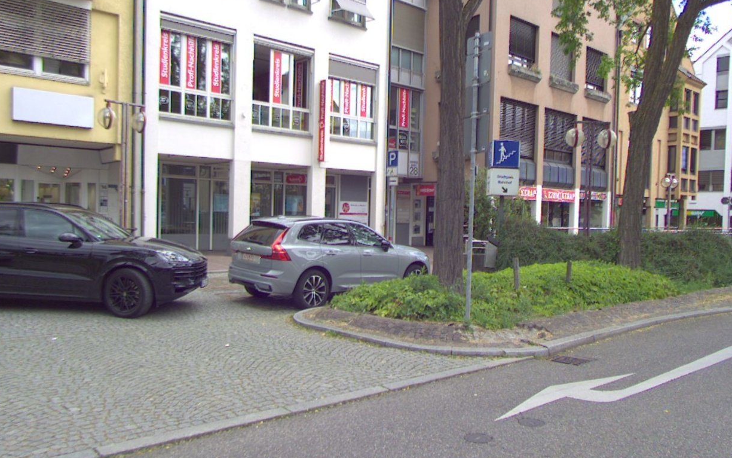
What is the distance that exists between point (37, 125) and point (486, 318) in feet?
42.9

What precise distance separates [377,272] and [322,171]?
32.7ft

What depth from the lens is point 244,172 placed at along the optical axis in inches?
760

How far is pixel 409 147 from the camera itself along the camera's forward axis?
26061 millimetres

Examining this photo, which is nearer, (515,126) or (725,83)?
(515,126)

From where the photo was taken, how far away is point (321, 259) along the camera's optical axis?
431 inches

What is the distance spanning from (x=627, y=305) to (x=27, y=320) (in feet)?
30.6

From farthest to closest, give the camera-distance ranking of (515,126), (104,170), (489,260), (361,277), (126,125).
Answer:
(515,126) > (104,170) > (489,260) > (126,125) > (361,277)

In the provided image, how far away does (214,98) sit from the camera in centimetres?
1960

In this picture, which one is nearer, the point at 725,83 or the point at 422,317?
the point at 422,317

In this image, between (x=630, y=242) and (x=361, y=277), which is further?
(x=630, y=242)

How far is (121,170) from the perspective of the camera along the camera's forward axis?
47.8ft

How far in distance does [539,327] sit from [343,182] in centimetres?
1789

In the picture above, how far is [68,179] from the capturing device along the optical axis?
18.7 metres

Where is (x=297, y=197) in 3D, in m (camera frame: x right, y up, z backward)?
(-2.78, 1.22, -24.18)

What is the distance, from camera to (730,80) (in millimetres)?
48787

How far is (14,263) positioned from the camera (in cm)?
918

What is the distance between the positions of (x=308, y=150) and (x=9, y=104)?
9.34 metres

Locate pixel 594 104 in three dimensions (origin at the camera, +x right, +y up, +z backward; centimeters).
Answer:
(1114, 584, -2910)

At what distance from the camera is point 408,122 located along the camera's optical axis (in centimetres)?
2606

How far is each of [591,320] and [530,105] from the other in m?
19.0

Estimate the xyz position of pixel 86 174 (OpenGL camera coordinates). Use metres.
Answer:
(-8.79, 1.66, -18.55)

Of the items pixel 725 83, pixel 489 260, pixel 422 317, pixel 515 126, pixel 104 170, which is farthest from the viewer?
pixel 725 83
